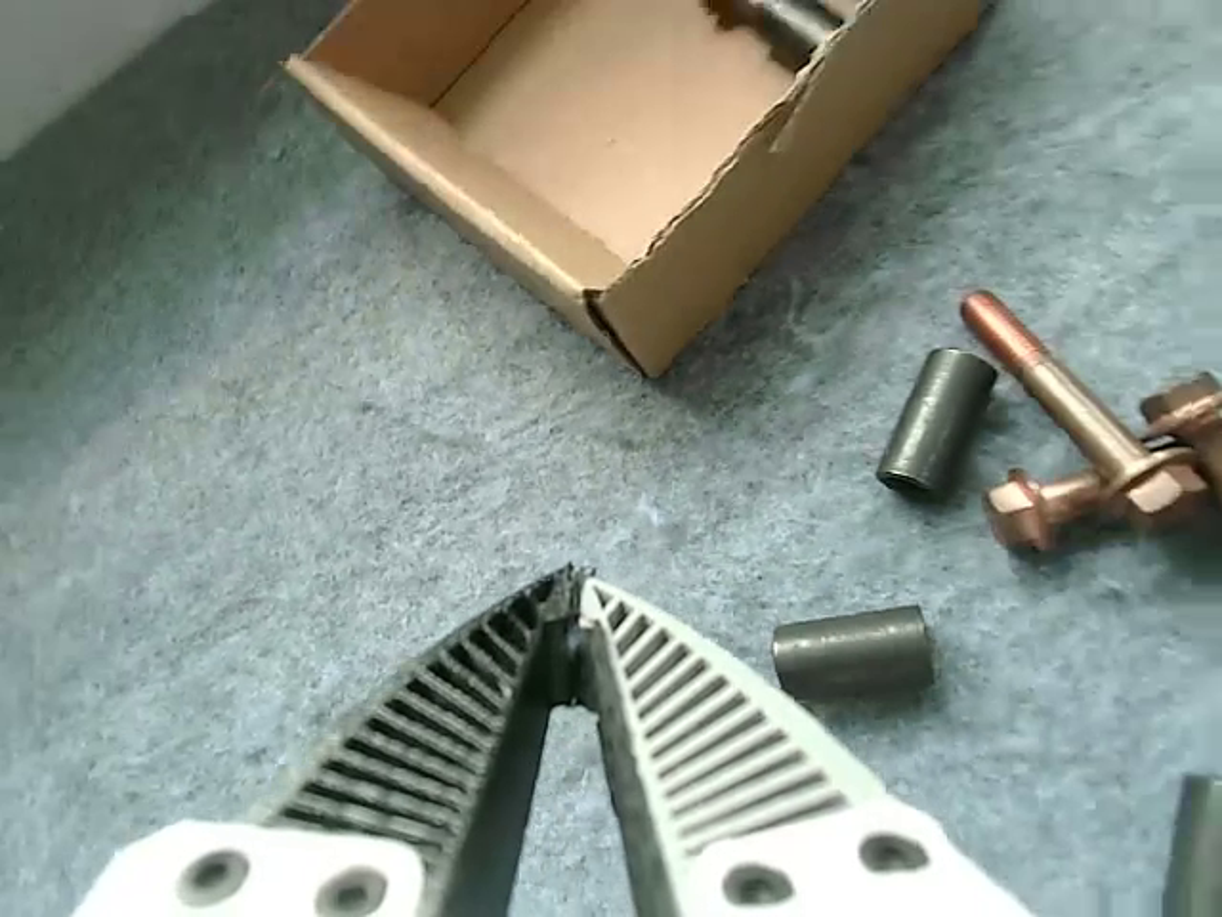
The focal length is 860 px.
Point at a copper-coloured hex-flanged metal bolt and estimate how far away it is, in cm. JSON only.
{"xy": [1156, 488], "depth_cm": 17.5}
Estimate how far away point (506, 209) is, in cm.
24.1
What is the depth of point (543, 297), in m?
0.259
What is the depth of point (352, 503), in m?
0.279
